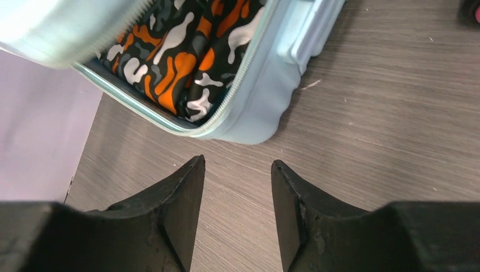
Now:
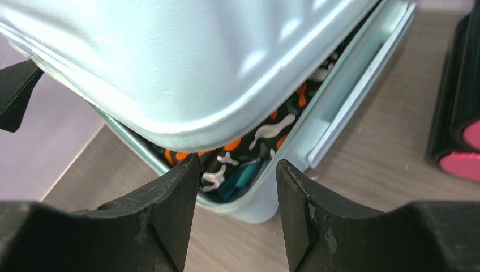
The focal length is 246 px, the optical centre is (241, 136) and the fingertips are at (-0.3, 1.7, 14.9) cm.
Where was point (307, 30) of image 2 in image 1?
out of view
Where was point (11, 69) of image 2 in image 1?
out of view
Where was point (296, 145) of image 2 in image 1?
[273, 42]
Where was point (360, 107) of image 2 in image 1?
out of view
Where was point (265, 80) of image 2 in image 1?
out of view
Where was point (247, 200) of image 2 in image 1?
[224, 117]
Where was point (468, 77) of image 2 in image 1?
out of view
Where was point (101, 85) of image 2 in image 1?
out of view
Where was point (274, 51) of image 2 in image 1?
out of view
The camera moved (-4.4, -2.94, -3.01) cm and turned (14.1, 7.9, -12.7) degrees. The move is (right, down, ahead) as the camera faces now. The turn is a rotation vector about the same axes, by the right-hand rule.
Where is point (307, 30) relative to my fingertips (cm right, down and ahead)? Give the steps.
In image 1: out of view, so can't triangulate
Estimated depth ≈ 15.2 cm
Right of the camera = (x - centre x) × depth / focal length = (307 - 241) × 15.2 / 246 = 4.1 cm
Down from the camera = (y - centre y) × depth / focal length = (30 - 136) × 15.2 / 246 = -6.5 cm
Offset = (right, down, depth) - fingertips = (4.1, -6.5, 15.2) - (-0.3, 1.7, 14.9) = (4.4, -8.2, 0.3) cm
Between the fingers? no
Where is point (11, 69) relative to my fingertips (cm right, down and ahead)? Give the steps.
In image 1: out of view, so can't triangulate
Estimated depth ≈ 24.2 cm
Right of the camera ≈ -22.9 cm
Down from the camera ≈ -6.7 cm
Offset = (right, down, depth) - fingertips = (-22.9, -6.7, 24.2) - (-0.3, 1.7, 14.9) = (-22.6, -8.4, 9.3) cm
Between the fingers? no
